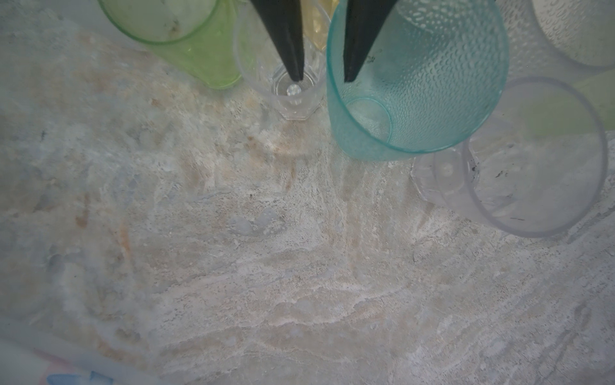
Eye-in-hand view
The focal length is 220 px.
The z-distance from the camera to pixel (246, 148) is 20.5 cm.
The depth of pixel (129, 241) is 20.3 cm.
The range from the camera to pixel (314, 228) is 20.9 cm.
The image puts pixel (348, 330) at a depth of 21.2 cm.
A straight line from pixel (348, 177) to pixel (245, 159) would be 10.0 cm long.
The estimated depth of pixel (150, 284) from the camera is 20.5 cm.
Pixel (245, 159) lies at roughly 20.5 cm from the camera.
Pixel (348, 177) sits 20.9 cm from the camera.
